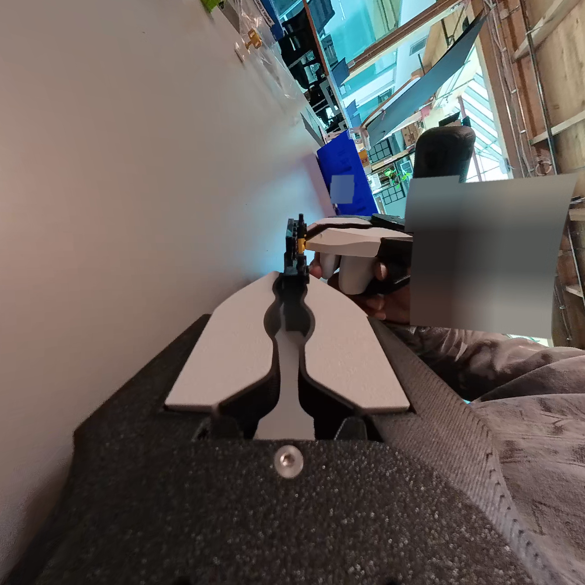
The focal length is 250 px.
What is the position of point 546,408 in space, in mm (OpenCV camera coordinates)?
(245, 112, 237)

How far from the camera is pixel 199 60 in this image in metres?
0.223

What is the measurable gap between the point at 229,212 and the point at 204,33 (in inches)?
8.26

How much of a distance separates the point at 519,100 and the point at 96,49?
19.330 ft

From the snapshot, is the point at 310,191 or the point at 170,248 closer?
the point at 170,248

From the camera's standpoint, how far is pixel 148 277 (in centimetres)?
11.6

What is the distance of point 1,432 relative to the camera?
0.214ft

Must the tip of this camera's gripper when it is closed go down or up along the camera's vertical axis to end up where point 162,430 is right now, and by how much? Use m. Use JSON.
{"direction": "down", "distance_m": 0.041}

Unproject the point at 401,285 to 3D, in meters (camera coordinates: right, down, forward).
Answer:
(0.092, -0.006, 0.208)

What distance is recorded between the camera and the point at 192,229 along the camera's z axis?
0.500ft

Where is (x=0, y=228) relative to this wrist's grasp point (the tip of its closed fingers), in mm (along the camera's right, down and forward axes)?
(-90, -11, -67)

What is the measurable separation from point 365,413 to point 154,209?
0.451 ft

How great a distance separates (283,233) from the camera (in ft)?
0.935

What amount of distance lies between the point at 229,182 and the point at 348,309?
0.167 metres

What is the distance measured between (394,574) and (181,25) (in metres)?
0.344

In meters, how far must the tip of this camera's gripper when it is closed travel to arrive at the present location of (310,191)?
0.380

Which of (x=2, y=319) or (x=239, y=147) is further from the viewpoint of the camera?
(x=239, y=147)

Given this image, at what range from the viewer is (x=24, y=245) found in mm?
80

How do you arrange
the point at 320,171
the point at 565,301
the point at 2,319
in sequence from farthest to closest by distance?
the point at 565,301 > the point at 320,171 > the point at 2,319

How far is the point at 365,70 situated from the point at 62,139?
6.593 meters

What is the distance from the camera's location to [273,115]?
392mm

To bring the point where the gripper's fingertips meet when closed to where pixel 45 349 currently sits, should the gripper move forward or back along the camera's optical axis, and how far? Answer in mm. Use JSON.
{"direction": "back", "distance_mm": 66}

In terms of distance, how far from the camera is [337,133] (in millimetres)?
1051

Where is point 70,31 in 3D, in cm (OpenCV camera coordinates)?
(-10.6, -12.4, 11.7)

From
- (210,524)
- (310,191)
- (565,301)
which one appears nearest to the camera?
(210,524)

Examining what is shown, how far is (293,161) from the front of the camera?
42.0 centimetres

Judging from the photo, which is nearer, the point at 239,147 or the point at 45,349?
the point at 45,349
